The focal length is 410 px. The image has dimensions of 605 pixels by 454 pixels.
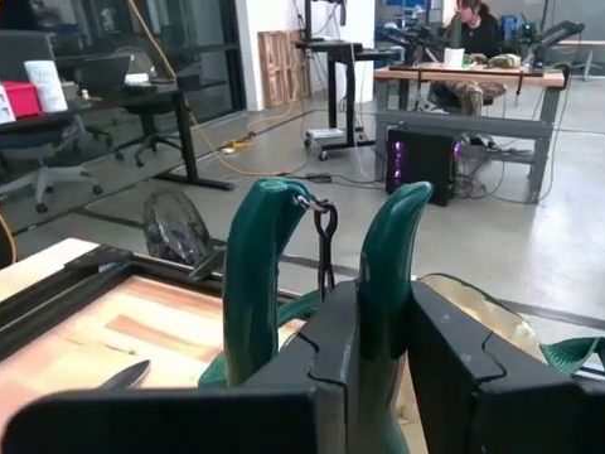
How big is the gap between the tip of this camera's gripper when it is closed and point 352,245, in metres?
2.273

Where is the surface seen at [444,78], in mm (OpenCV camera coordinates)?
(957, -1000, 2655)

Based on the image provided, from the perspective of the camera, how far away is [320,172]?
3.462 meters

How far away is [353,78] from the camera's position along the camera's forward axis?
136.44 inches

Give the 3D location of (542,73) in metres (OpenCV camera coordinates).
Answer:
(1.551, -0.993, 2.466)

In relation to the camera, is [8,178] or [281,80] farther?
[281,80]

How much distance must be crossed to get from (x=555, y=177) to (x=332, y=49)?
2144 mm

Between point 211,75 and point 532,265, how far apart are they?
14.439 feet

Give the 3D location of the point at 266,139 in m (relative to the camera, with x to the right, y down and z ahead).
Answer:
(-0.371, -0.940, 4.447)

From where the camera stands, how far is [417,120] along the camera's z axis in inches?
109.29

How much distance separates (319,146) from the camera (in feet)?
12.261

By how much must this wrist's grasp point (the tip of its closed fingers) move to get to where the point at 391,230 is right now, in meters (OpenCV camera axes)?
(-0.002, -0.018, -0.014)

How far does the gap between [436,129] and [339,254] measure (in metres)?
1.181

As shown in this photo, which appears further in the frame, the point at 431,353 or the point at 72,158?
the point at 72,158

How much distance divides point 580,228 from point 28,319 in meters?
2.783

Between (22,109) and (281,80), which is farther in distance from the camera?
(281,80)

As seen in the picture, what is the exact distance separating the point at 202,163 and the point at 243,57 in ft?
7.525

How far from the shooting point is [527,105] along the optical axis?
3118 millimetres

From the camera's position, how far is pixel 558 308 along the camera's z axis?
1.743m

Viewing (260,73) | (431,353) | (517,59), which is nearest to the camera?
(431,353)

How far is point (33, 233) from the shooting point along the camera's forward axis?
2687 millimetres

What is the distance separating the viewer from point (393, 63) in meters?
3.109

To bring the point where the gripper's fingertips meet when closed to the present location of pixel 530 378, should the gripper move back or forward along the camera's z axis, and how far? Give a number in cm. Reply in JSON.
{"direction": "back", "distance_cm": 5.2}

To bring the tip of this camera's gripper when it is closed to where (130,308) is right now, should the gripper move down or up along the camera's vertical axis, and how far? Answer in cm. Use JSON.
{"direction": "down", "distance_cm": 7.9}

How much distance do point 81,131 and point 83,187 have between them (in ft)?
1.380

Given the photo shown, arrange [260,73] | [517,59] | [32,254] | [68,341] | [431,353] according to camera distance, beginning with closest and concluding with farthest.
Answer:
[431,353] → [68,341] → [32,254] → [517,59] → [260,73]

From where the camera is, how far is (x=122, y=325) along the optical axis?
0.488 metres
